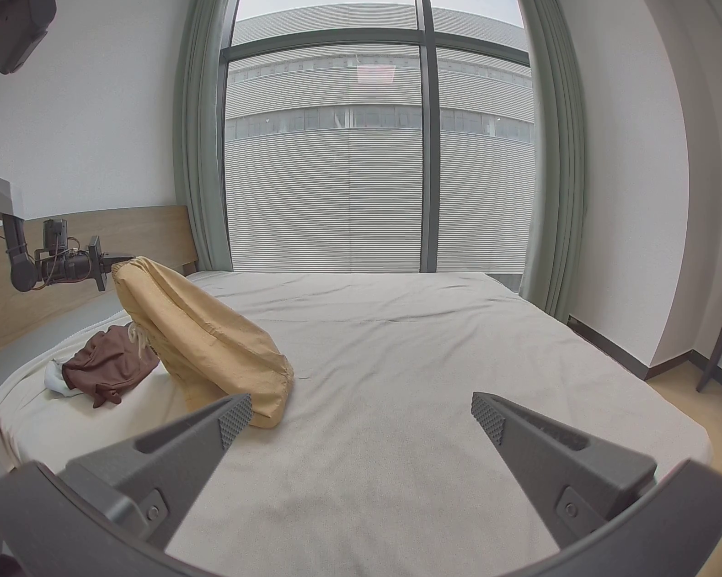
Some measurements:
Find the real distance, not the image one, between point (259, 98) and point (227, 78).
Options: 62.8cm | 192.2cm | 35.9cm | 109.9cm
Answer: 35.9cm
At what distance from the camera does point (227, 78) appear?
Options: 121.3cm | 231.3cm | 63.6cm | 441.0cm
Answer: 121.3cm
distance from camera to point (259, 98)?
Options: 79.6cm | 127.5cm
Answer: 127.5cm
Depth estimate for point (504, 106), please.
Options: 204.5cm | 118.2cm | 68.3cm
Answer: 118.2cm
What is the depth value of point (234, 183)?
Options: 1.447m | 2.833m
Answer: 1.447m
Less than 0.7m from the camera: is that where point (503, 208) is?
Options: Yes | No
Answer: No
